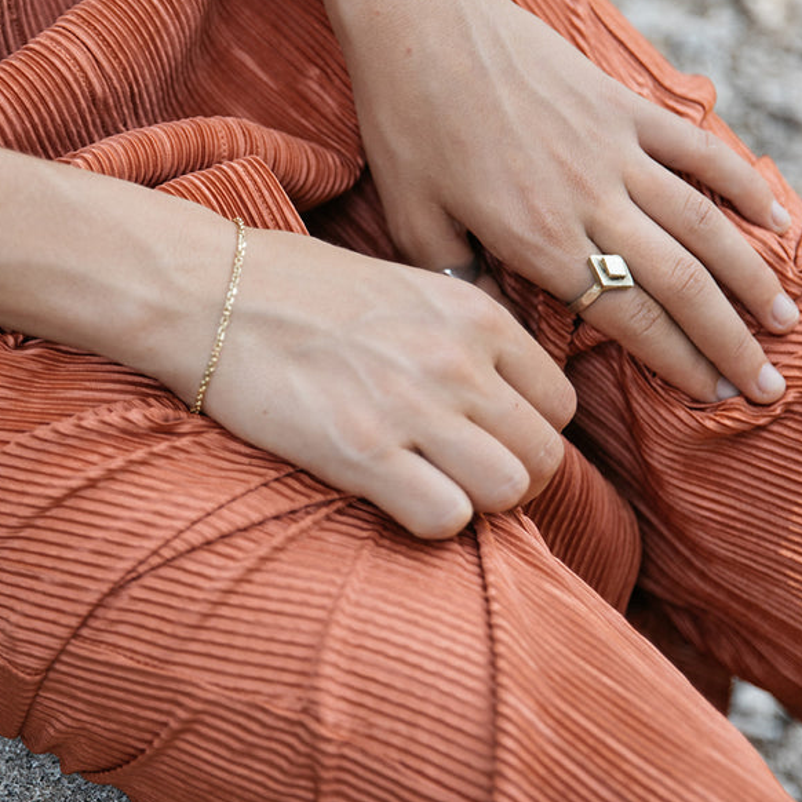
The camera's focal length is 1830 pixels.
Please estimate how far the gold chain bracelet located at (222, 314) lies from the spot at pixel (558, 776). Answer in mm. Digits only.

158

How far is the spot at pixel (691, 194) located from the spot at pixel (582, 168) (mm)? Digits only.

35

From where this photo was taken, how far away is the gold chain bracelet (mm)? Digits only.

524

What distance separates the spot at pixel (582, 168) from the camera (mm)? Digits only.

564

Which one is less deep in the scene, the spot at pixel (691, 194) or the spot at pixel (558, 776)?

spot at pixel (558, 776)

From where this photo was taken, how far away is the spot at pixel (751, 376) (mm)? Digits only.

553

